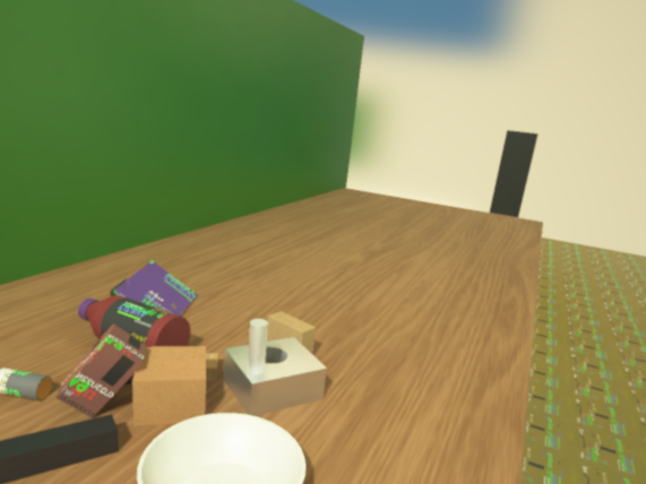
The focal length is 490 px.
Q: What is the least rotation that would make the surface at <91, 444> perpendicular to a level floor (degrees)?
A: 0°.
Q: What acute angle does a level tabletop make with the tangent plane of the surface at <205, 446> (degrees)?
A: 44°.
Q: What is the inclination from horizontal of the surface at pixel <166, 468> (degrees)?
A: 45°.
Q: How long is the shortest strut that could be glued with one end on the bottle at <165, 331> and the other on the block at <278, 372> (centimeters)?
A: 7.2 centimetres.
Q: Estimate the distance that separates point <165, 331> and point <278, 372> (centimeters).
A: 15.2 centimetres.
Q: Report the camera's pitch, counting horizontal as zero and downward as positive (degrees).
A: 15°.
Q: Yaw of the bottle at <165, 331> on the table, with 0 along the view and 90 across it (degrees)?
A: 65°.
